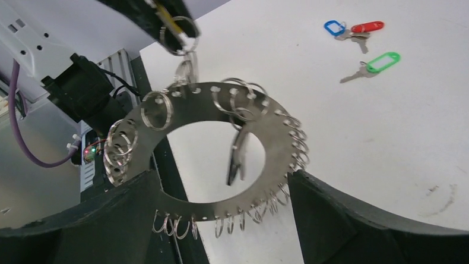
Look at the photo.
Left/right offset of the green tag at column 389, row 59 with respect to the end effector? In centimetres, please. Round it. 23 cm right
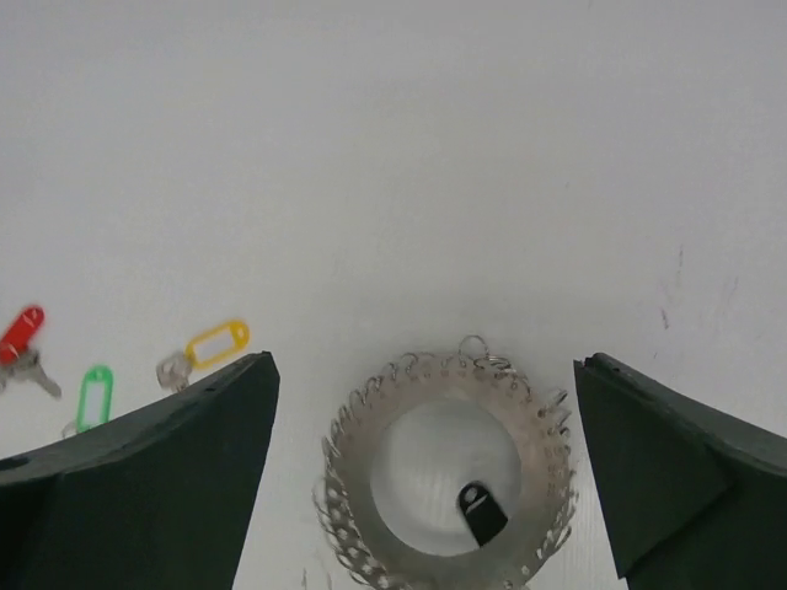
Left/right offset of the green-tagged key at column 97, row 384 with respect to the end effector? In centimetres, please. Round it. 24 cm left
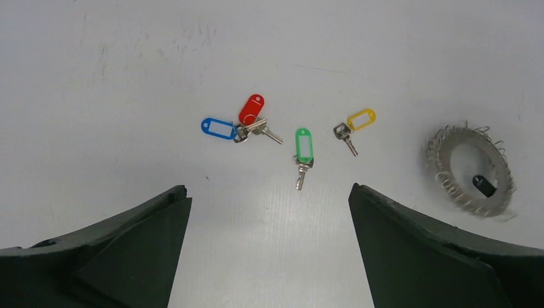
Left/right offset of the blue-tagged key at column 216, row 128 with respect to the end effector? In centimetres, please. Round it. 8 cm left
